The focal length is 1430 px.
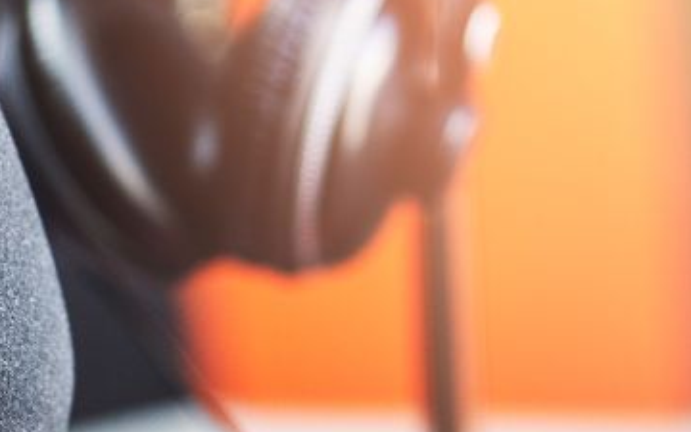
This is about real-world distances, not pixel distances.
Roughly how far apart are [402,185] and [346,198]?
0.03 meters

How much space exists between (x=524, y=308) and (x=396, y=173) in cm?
63

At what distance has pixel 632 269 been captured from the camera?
1.22 m

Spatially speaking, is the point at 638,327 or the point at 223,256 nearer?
the point at 223,256

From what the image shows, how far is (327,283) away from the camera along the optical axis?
1292 mm

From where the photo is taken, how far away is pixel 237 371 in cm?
133

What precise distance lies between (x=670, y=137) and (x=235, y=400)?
1.50ft

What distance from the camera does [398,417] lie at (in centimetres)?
128

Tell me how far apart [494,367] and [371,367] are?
111mm

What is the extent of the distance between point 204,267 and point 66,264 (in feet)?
1.09

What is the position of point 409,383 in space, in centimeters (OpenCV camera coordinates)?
(6, 15, 129)

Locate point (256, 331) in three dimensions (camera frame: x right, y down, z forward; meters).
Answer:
(-0.08, 0.11, 1.32)

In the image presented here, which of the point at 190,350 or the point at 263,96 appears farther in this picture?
the point at 190,350

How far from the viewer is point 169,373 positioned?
112cm

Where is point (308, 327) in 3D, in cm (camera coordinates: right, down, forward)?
(-3, 10, 131)

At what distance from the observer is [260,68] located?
63 centimetres

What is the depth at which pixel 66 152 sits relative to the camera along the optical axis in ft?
2.18

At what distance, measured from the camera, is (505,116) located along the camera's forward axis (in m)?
1.21

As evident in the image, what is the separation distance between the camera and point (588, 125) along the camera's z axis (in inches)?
47.2

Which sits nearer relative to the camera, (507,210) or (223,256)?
(223,256)

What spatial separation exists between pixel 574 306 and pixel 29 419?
91 centimetres
